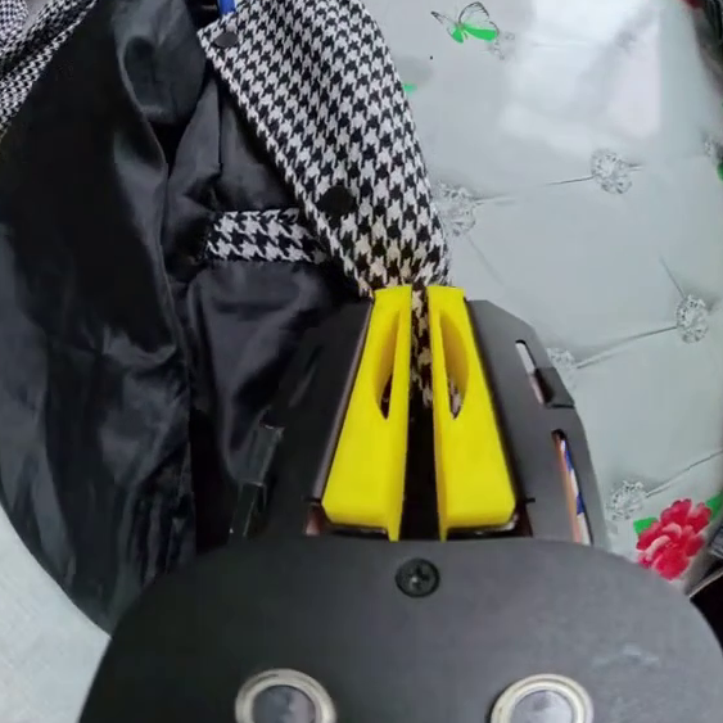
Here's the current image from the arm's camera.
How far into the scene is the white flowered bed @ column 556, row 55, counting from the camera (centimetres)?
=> 17.3
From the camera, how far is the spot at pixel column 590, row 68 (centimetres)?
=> 17.1
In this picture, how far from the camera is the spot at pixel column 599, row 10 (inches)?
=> 6.2
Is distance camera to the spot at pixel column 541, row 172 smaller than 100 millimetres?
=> No
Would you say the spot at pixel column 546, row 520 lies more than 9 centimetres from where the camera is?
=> No
